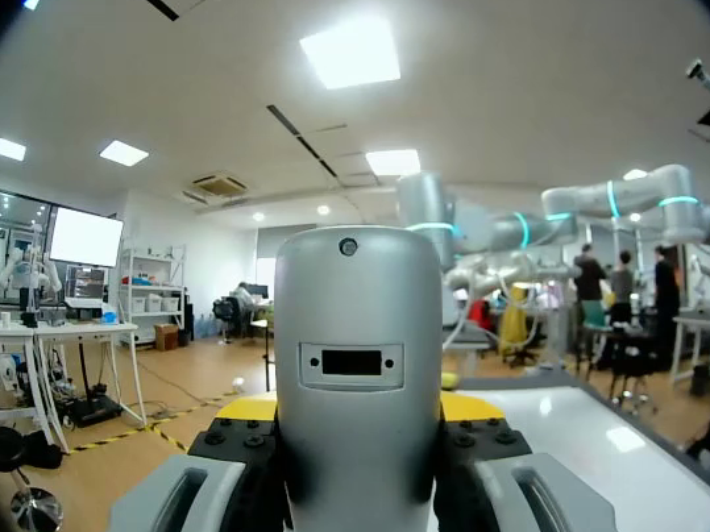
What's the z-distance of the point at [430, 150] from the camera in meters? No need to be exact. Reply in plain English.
Relative to the camera, the point at [430, 150] sits at a depth of 3.0 m.
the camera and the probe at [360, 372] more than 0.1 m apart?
No
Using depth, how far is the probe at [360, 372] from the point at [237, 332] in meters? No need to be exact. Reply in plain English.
The real-world distance between the probe at [360, 372] and the point at [237, 332] is approximately 5.5 m.
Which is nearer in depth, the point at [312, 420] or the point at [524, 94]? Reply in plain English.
Checking the point at [312, 420] against the point at [524, 94], the one with less depth is the point at [312, 420].
